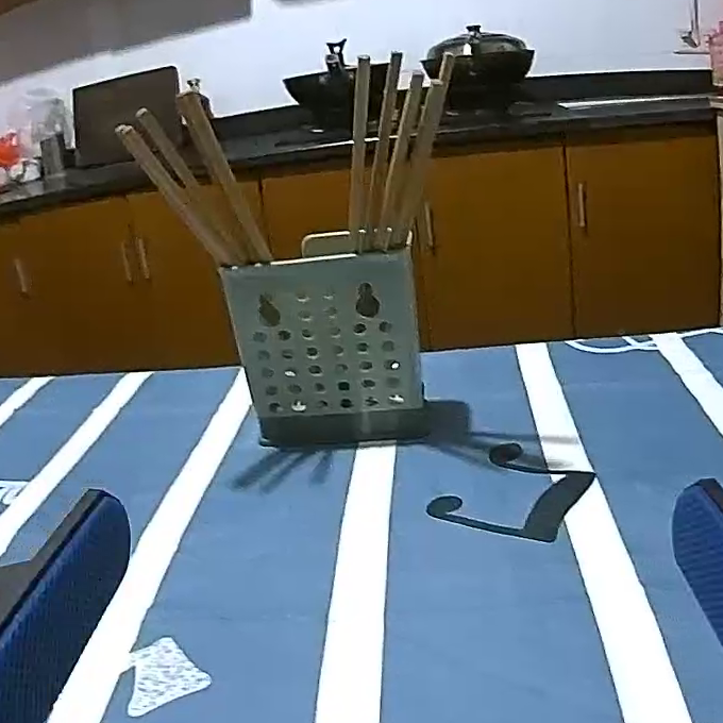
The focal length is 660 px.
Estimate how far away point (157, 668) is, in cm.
27.1
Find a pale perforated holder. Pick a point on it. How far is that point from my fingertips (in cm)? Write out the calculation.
Where the fingertips would meet: at (408, 483), depth ≈ 12.9 cm
Pale perforated holder: at (330, 343), depth ≈ 45.3 cm
Forward = object depth - fingertip depth = 45.3 - 12.9 = 32.4 cm
Right of the fingertips ≈ -5.2 cm
Down from the fingertips ≈ -0.8 cm
Total distance = √(forward² + right² + down²) = √(32.4² + (-5.2)² + (-0.8)²) = 32.8 cm
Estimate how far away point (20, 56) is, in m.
2.043
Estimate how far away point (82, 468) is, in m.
0.465
